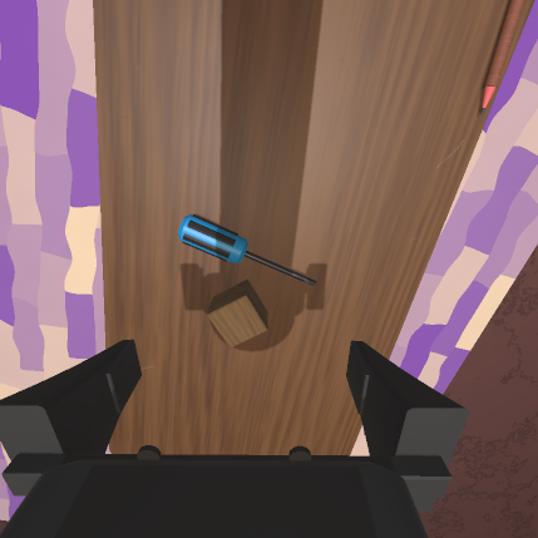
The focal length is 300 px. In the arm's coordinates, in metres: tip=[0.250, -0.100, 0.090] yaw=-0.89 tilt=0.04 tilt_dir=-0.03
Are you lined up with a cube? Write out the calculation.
Cube: pixel (238, 314)
Going straight down, the gripper lands at: (252, 256)
Gap right in the picture ~ -0.010 m
Gap up in the picture ~ -0.038 m
Picture right, in the arm's axes = (cos(yaw), sin(yaw)) = (cos(-0.89), sin(-0.89)) = (0.629, -0.777)
Picture up, in the arm's axes = (-sin(yaw), cos(yaw)) = (0.777, 0.629)
Move = gap right * picture right + gap up * picture up = -0.010 * (0.629, -0.777) + (-0.038) * (0.777, 0.629) = (-0.036, -0.016) m
New position = tip + move = (0.250, -0.100) + (-0.036, -0.016) = (0.214, -0.116) m
Distance to move = sqrt((-0.036)**2 + (-0.016)**2) = 0.039 m
Lined up (within 0.02 m)? 0.039 >= 0.02, so no
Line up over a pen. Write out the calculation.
Pen: pixel (503, 43)
Going straight down, the gripper lands at: (252, 256)
Gap right in the picture ~ 0.158 m
Gap up in the picture ~ 0.137 m
Picture right, in the arm's axes = (cos(yaw), sin(yaw)) = (cos(-0.89), sin(-0.89)) = (0.629, -0.777)
Picture up, in the arm's axes = (-sin(yaw), cos(yaw)) = (0.777, 0.629)
Move = gap right * picture right + gap up * picture up = 0.158 * (0.629, -0.777) + 0.137 * (0.777, 0.629) = (0.206, -0.037) m
New position = tip + move = (0.250, -0.100) + (0.206, -0.037) = (0.456, -0.137) m
Distance to move = sqrt(0.206**2 + (-0.037)**2) = 0.209 m
Lined up before the move (within 0.02 m)? 0.209 >= 0.02, so no
